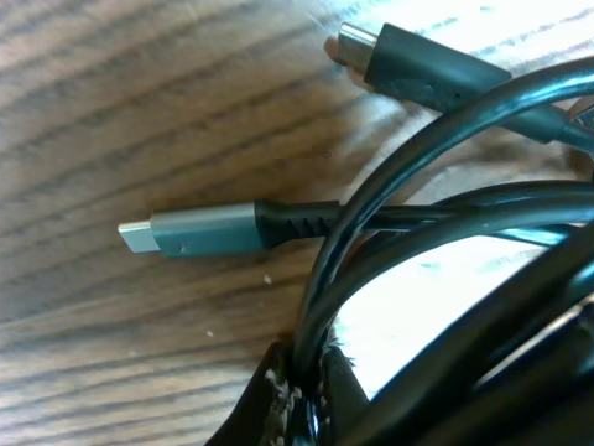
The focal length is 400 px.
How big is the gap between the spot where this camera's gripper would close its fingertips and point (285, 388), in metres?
0.024

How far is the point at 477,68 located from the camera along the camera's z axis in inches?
2.70

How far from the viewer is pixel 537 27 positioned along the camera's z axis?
7.4cm

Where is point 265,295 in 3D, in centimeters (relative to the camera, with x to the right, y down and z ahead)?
(-0.7, 1.6, 9.1)

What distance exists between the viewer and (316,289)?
0.271 ft

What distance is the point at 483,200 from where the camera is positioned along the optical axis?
78 mm

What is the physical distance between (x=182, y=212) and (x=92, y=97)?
0.027 meters

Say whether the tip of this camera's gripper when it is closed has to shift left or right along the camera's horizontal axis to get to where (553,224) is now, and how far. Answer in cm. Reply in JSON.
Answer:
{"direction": "right", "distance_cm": 4.6}

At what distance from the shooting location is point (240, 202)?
0.082m

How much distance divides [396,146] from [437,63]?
0.059ft

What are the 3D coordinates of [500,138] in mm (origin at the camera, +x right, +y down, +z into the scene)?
(42, -17, 80)

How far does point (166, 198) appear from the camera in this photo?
8.4cm

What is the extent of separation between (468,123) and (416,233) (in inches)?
0.91

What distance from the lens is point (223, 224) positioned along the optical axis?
0.080 meters

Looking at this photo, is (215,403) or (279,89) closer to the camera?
(279,89)

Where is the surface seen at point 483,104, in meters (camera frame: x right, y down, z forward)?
(0.031, -0.020, 0.066)

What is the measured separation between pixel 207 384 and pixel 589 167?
0.099 metres

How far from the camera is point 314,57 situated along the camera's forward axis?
0.247ft

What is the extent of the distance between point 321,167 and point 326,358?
1.55 inches

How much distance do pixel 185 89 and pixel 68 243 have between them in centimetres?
4.1

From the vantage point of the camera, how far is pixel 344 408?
6.4 centimetres

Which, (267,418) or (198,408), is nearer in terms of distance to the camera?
(267,418)

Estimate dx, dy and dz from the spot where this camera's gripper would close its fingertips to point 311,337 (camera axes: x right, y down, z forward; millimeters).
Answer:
(0, -10, -11)
